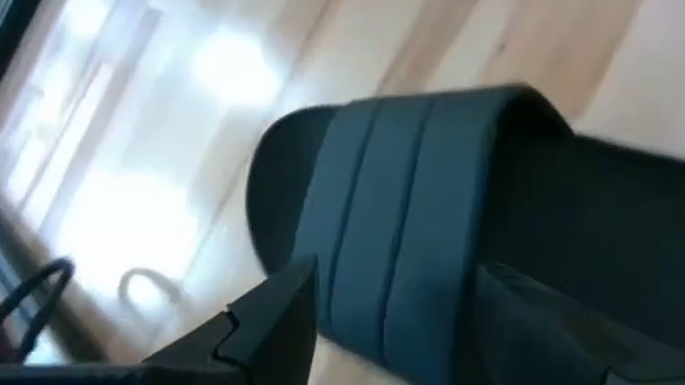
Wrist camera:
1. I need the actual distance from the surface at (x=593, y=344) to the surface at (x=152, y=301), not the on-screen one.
250 millimetres
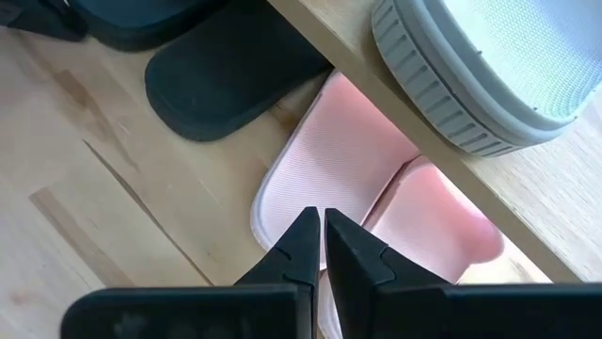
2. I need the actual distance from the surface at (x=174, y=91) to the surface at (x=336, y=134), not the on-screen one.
125 millimetres
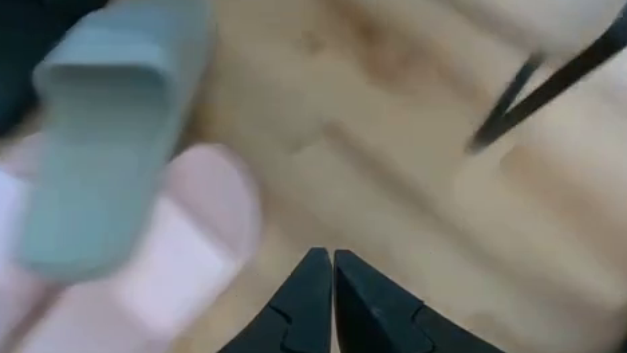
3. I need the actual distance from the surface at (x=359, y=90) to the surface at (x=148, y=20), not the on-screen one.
174 millimetres
